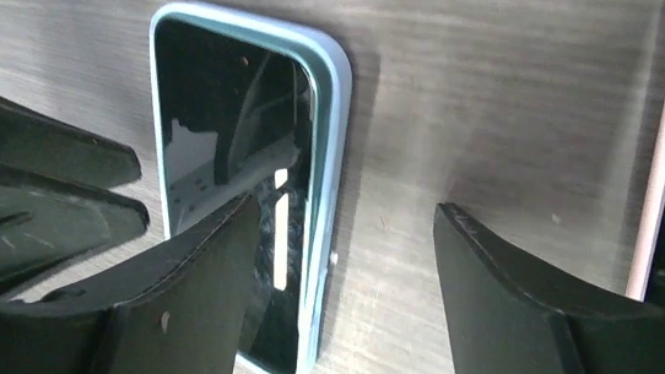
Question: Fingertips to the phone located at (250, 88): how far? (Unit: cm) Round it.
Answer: 5 cm

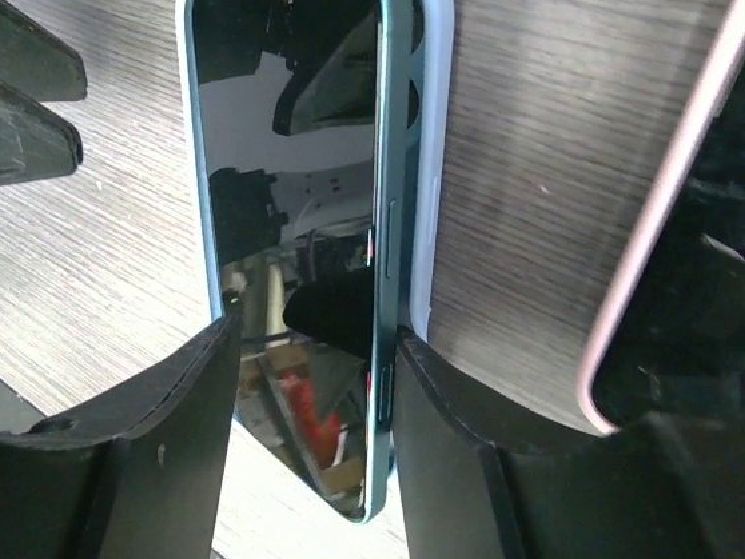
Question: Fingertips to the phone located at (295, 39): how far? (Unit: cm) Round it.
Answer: 8 cm

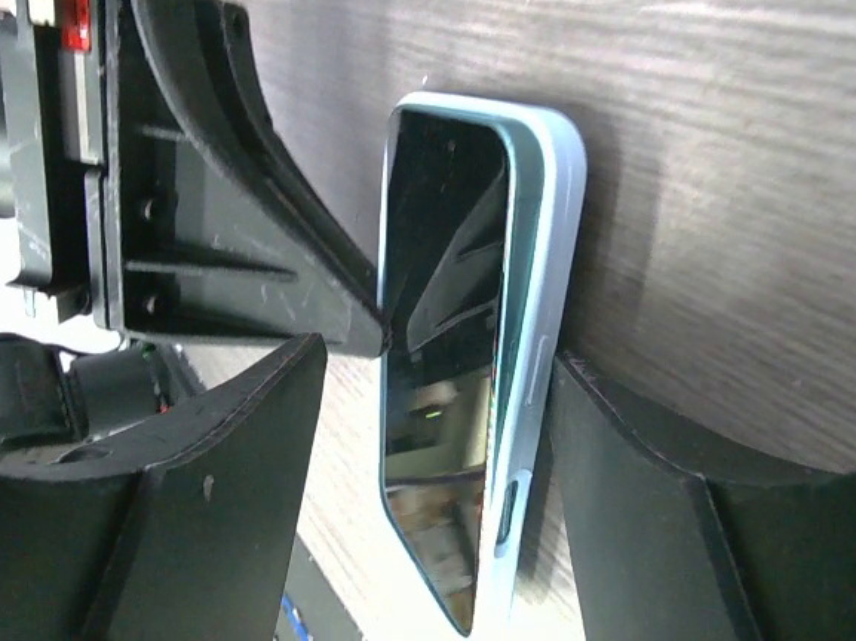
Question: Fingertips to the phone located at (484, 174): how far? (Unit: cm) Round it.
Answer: 5 cm

